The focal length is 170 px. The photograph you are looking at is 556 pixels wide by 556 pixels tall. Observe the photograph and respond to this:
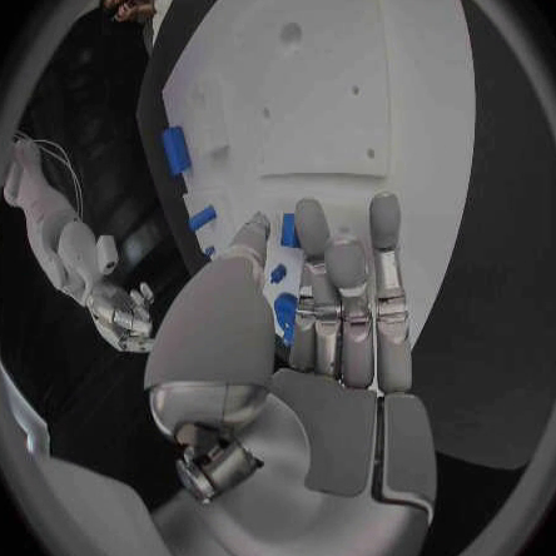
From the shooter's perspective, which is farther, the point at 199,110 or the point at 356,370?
the point at 199,110

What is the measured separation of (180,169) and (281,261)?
0.188 meters

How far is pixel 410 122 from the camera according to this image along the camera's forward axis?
5.8 cm

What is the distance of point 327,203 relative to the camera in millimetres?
115

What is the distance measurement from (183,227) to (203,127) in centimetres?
35.0

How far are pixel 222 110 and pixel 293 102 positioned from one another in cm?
8.9

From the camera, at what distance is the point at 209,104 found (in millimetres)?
124

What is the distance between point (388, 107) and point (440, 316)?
0.126 meters

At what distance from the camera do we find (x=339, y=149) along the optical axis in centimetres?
8.8

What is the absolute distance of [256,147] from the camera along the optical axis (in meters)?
0.128

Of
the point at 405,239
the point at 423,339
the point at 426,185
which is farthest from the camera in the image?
the point at 423,339

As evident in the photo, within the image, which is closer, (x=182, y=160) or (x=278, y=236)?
(x=278, y=236)

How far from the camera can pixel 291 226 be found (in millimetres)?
135

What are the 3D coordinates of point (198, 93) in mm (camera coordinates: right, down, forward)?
(-81, -145, 121)

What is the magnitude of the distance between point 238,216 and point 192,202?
0.398 feet

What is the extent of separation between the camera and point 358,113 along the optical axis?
0.070m

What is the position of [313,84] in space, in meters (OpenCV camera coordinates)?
(0.020, -0.092, 0.075)

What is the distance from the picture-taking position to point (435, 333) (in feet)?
0.350

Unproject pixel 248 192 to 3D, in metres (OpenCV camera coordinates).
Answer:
(-0.031, -0.072, 0.171)

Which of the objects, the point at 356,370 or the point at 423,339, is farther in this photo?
the point at 423,339

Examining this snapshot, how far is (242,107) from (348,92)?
0.093 meters

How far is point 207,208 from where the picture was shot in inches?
8.25

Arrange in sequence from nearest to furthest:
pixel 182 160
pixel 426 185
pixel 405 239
pixel 426 185 → pixel 405 239 → pixel 182 160
